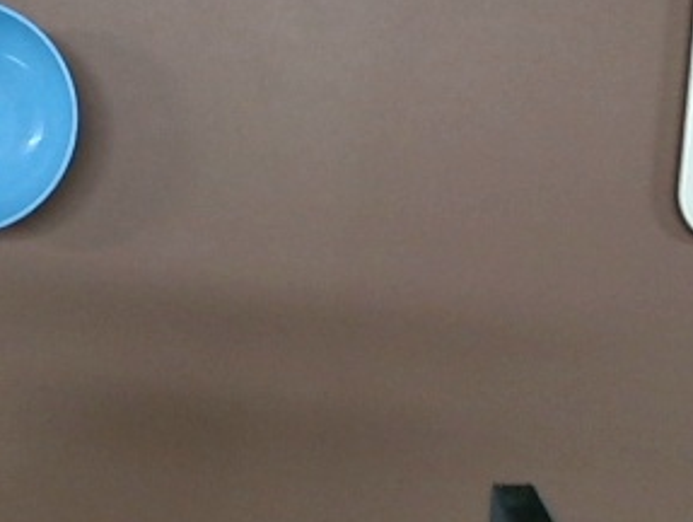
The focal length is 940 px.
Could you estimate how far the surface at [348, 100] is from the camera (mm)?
Approx. 576 mm.
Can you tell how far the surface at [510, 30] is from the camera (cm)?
Approx. 57.8 cm.
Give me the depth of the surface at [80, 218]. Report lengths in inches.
Approx. 22.5 in.
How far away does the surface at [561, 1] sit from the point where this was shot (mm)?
Approx. 579 mm.
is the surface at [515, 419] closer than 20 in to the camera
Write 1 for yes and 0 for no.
0
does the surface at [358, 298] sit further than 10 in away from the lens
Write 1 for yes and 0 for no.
1
